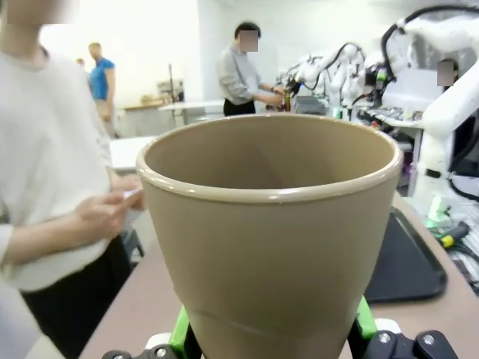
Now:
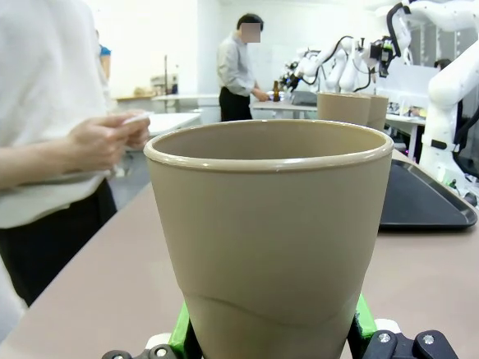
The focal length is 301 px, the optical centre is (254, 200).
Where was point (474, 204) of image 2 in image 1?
[465, 234]
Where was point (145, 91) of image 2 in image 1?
[152, 98]
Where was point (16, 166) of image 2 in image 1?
[34, 246]
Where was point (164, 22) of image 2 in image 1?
[167, 30]
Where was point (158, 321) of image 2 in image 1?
out of view
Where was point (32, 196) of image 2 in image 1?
[50, 265]
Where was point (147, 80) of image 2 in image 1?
[153, 86]
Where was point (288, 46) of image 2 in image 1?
[293, 46]
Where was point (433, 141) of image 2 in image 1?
[427, 170]
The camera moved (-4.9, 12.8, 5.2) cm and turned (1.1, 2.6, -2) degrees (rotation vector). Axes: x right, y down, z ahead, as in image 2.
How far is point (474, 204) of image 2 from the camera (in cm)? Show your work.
Same point in image 1: (465, 234)
Lens distortion: too large to triangulate
Depth by eye ≈ 73.5 cm
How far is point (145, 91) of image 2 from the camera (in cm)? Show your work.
Same point in image 1: (152, 98)
Lens distortion: too large to triangulate
Depth by eye ≈ 405.0 cm
